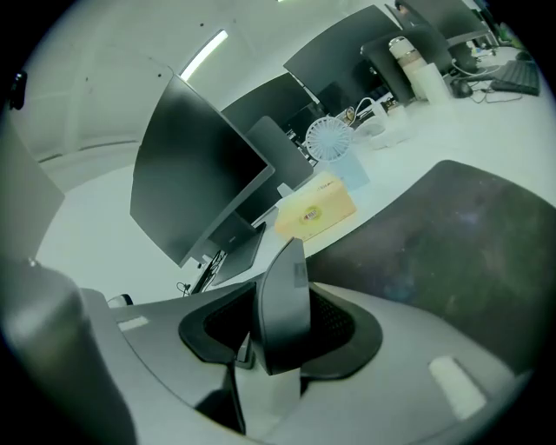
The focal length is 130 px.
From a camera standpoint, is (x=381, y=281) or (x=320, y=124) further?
(x=320, y=124)

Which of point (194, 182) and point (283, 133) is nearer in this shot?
point (194, 182)

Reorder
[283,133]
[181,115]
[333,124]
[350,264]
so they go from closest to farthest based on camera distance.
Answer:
[350,264] → [333,124] → [181,115] → [283,133]

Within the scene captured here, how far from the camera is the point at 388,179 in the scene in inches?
6.25

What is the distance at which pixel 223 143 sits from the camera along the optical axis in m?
0.21

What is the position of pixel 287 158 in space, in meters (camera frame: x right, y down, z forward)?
(0.028, -0.190, 0.385)

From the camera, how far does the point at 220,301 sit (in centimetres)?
6.6

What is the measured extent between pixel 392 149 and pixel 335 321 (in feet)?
1.00

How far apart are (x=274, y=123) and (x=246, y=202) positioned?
0.28m

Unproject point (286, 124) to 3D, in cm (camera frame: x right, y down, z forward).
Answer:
(3.6, -46.8, 56.3)

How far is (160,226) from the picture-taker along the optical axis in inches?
13.70

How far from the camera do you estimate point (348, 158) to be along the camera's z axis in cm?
18.0

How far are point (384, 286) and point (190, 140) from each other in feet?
1.19

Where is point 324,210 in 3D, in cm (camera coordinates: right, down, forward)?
(6.3, -1.2, 17.6)

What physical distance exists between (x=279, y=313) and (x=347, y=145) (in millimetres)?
222

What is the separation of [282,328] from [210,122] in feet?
1.00

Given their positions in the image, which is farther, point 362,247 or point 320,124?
point 320,124

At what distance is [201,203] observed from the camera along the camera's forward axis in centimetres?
27.9

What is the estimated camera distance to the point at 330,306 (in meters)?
0.07

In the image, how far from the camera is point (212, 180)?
0.811ft

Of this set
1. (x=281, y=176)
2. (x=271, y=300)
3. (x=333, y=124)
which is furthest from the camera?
(x=281, y=176)

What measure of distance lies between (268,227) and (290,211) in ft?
0.66

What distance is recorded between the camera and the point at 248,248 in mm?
356
